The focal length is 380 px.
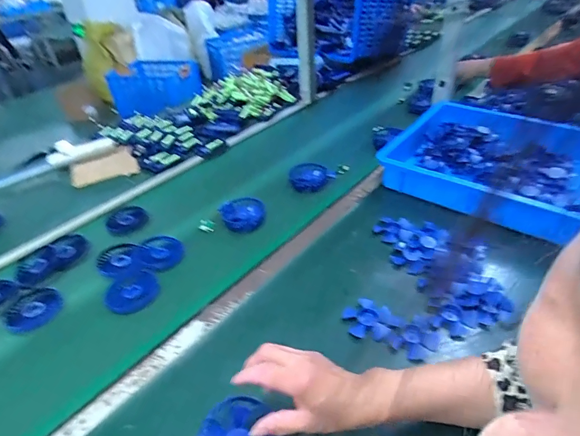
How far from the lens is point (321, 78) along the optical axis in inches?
51.35

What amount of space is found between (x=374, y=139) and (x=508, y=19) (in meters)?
1.57

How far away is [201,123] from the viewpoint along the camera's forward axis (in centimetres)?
114.0

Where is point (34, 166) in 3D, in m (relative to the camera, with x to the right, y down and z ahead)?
(-0.679, -0.135, 1.001)

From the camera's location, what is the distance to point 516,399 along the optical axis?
38.9cm

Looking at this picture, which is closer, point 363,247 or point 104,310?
point 104,310

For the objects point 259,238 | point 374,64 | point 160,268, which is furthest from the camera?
point 374,64

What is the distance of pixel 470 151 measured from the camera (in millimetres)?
858

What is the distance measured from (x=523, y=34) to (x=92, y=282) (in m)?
1.84

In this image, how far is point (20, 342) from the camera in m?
0.59

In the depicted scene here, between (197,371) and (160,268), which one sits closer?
(197,371)

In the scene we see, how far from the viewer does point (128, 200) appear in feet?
2.79

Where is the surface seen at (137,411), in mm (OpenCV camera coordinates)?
(-191, 241, 471)

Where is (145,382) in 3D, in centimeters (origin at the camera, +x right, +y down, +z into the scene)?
(-19.7, 22.3, 51.1)

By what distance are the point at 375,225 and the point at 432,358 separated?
287 mm

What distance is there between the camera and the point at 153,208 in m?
0.85

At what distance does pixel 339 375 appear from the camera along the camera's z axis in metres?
0.39

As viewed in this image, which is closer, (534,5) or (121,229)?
(121,229)

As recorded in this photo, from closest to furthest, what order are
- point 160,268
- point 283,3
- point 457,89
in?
point 160,268
point 457,89
point 283,3

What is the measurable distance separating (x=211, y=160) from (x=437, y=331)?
0.71 m

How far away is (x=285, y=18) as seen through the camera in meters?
1.52

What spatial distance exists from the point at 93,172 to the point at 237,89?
533 millimetres

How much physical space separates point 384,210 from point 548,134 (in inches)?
19.02
